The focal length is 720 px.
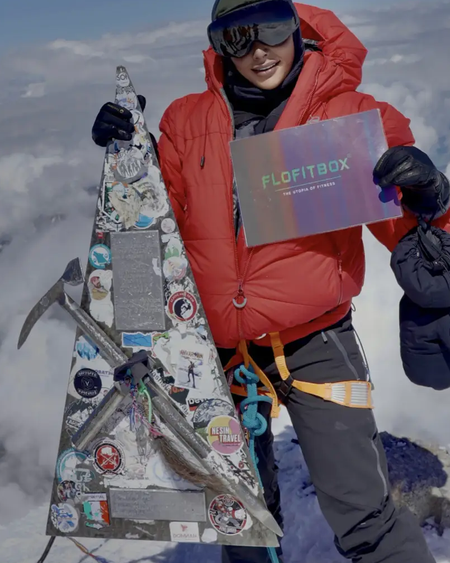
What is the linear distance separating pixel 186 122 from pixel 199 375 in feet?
4.30

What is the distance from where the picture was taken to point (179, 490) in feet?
12.6

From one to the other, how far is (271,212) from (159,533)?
1.80 m

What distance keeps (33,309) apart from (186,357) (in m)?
0.91

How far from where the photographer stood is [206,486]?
3803mm

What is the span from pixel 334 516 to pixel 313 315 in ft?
3.23

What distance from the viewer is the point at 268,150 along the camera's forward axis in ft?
11.1

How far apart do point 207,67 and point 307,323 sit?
140 cm

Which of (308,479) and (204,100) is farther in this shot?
(308,479)

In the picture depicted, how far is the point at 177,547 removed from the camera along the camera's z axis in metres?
5.91

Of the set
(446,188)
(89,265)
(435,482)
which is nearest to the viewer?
(446,188)

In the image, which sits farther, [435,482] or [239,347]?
[435,482]

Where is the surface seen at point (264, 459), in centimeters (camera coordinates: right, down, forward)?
(22, 102, 426)

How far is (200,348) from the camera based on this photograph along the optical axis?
372 cm

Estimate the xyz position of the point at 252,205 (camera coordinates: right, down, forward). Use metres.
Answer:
(0.13, -0.36, 3.38)

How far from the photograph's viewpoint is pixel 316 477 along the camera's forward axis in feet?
12.2

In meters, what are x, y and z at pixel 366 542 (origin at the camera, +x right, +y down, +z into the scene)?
(0.66, 1.24, 3.61)

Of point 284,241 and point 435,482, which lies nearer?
point 284,241

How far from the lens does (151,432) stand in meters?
3.84

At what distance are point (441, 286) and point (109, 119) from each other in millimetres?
1737

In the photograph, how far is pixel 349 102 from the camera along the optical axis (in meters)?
3.48

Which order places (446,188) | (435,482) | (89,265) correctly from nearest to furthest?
1. (446,188)
2. (89,265)
3. (435,482)

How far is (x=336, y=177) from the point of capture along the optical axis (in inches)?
131
